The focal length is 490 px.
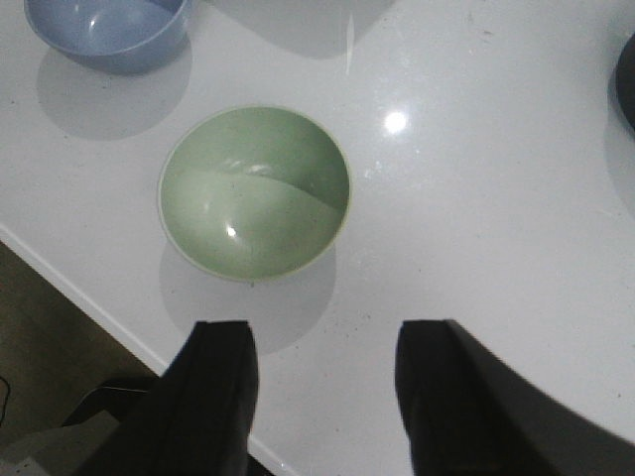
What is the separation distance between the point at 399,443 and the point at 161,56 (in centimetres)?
35.2

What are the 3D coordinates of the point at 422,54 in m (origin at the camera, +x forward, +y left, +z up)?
(0.440, -0.097, 0.154)

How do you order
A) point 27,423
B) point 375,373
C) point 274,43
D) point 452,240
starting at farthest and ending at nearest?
point 27,423, point 274,43, point 452,240, point 375,373

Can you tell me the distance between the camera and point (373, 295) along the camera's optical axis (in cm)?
37.2

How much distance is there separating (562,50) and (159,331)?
417 millimetres

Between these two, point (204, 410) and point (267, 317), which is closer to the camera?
point (204, 410)

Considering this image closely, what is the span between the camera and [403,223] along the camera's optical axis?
0.389 m

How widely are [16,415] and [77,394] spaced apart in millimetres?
135

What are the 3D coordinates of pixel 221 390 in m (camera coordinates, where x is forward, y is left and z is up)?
(0.089, 0.017, -0.030)

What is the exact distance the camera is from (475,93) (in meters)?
0.426

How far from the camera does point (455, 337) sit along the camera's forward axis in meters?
0.103

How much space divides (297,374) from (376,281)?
0.298 feet

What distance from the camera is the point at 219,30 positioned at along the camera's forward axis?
0.451m

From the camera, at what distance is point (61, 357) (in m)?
1.095

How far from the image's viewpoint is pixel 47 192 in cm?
40.4

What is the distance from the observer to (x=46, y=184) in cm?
40.6

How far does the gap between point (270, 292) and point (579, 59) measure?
0.338 m

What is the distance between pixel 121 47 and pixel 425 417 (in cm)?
45.3

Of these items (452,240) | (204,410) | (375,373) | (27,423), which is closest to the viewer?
(204,410)

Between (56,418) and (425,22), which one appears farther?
(56,418)

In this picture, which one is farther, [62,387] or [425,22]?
[62,387]

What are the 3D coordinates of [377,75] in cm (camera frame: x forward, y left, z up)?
(43.3, -5.6, 13.3)

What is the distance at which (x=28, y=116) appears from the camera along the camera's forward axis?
426mm
